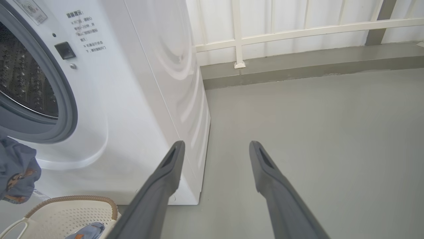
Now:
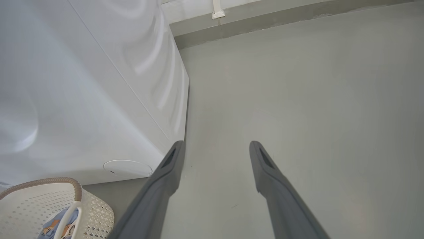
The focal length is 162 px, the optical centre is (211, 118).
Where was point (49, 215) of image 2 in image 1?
[72, 228]
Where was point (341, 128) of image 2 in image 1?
[346, 182]
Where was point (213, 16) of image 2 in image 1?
[235, 66]
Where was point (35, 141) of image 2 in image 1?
[92, 163]
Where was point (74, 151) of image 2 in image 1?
[118, 175]
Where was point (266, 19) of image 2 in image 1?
[282, 73]
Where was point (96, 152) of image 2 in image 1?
[135, 178]
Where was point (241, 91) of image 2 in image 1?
[257, 136]
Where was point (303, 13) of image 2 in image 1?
[315, 71]
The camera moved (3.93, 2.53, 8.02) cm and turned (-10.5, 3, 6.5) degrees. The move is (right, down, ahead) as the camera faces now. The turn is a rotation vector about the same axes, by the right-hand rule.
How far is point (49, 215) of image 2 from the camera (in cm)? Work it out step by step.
In image 1: (72, 228)
Lens distortion: too large to triangulate
Depth ≈ 41.7 cm
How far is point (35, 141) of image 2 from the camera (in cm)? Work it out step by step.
In image 1: (92, 163)
Lens distortion: too large to triangulate
Depth ≈ 27.2 cm
